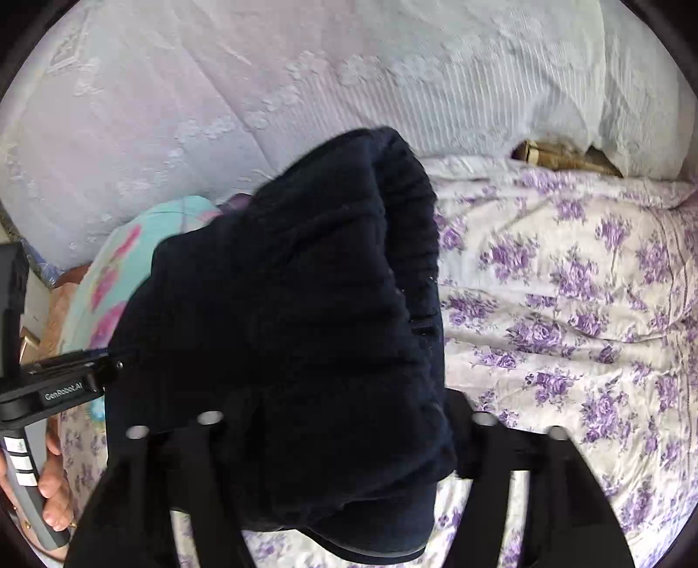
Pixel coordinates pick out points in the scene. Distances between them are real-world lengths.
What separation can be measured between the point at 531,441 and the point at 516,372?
0.616ft

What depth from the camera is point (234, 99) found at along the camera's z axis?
0.259m

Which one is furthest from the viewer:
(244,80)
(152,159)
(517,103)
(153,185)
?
(153,185)

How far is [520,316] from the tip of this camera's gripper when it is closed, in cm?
19.6

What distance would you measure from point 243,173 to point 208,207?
85 millimetres

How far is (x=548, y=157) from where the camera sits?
20.8 centimetres

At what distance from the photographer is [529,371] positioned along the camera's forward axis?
0.691ft

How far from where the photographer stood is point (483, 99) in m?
0.192

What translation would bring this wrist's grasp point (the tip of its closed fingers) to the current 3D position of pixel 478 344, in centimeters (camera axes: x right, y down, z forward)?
(12.3, 0.9, 10.8)

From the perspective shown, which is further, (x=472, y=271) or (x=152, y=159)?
(x=152, y=159)

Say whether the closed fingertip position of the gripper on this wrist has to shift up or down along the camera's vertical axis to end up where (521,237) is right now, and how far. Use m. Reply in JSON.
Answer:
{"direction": "up", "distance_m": 0.097}

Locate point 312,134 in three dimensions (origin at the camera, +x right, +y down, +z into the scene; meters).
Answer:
(-0.049, -0.209, 0.297)

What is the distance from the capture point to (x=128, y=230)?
37.3cm

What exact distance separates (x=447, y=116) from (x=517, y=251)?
159 millimetres

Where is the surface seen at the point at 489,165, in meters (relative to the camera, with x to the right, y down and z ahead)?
(0.145, -0.138, 0.230)

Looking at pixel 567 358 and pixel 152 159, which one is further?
pixel 152 159

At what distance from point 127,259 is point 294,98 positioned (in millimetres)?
346

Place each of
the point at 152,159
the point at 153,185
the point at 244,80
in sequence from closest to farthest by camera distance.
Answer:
the point at 244,80, the point at 152,159, the point at 153,185

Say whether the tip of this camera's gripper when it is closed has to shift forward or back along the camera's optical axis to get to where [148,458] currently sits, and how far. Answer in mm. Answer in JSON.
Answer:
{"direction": "back", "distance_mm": 81}

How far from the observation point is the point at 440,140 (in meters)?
0.249

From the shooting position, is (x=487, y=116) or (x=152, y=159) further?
(x=152, y=159)

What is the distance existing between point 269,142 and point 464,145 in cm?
25.7

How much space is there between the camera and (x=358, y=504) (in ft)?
0.262

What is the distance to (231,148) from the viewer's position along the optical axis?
331 mm

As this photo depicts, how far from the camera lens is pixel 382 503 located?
0.262 ft

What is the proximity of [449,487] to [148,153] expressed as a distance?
0.612 metres

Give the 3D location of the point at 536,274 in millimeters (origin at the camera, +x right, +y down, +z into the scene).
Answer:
(185, -23, 220)
